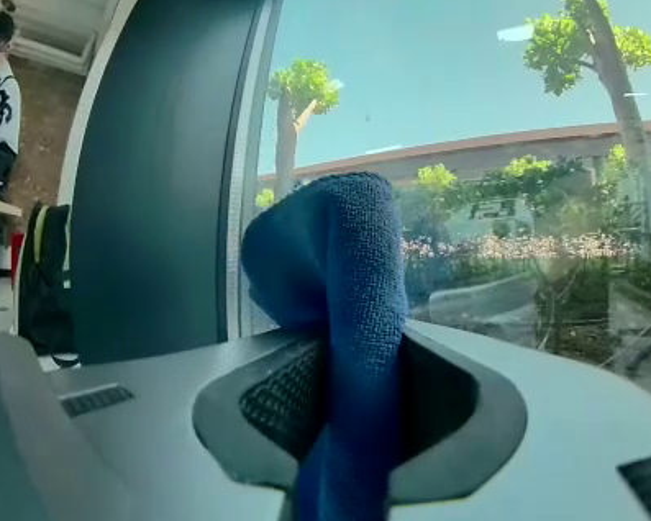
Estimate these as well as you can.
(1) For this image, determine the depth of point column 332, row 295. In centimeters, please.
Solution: It's about 9.4 centimeters away.
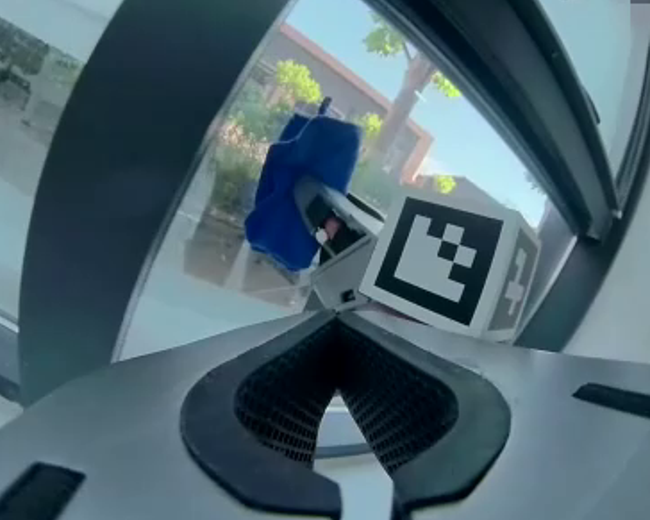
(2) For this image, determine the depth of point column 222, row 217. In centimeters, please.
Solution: It's about 29.9 centimeters away.
